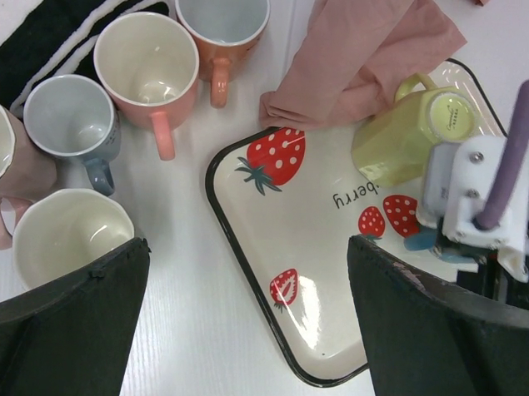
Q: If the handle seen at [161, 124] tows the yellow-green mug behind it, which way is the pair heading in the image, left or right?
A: left
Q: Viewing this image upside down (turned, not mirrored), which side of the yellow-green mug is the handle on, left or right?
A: right
